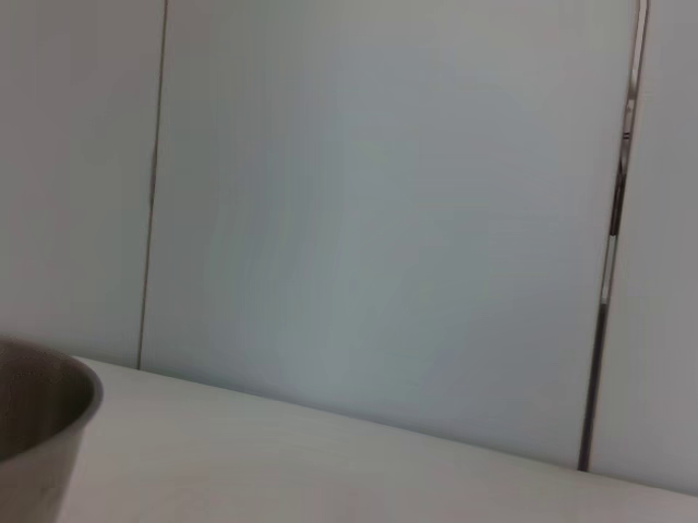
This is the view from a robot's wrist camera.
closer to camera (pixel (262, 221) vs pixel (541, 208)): Pixel (541, 208).
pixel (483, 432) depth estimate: 526 mm.
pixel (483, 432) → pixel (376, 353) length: 106 mm.
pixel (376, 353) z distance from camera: 558 mm.
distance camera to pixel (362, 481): 437 mm.
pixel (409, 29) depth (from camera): 528 mm.
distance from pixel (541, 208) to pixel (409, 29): 177 mm.
